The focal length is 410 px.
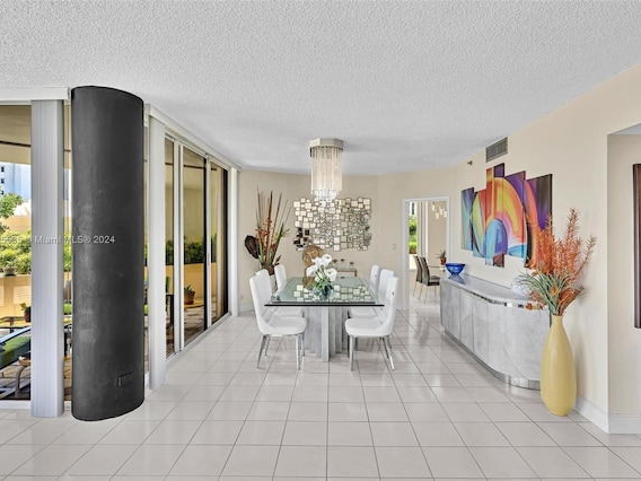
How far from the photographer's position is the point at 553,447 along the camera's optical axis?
2749 mm

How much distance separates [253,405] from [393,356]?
6.34 ft

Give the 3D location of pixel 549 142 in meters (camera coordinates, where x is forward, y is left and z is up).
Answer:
(3.77, -2.15, 0.92)

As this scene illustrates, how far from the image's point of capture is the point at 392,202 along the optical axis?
312 inches

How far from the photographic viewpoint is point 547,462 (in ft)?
8.43

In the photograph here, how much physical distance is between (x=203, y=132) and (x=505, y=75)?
3298 mm

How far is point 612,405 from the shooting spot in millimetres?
2950

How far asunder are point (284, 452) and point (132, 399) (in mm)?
1303

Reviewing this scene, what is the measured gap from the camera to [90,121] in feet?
9.89

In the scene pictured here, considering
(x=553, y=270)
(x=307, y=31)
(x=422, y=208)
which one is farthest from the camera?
(x=422, y=208)

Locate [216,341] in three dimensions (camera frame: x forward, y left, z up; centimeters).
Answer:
(556, 141, -137)

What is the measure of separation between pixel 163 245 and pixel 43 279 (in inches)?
39.6

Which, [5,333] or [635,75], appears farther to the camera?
[5,333]

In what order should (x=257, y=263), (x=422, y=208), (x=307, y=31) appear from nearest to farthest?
1. (x=307, y=31)
2. (x=257, y=263)
3. (x=422, y=208)

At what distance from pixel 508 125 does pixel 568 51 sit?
183 cm

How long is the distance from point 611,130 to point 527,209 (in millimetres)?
1331

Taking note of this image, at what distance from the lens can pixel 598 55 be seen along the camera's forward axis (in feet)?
8.34

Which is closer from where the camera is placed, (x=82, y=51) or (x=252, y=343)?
(x=82, y=51)

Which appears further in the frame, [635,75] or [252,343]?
[252,343]

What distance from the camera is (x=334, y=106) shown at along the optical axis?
3656 millimetres

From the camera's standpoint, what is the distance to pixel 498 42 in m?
2.36

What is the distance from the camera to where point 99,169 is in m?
3.03

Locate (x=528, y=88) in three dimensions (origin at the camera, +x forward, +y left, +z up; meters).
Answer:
(3.14, -1.63, 1.19)
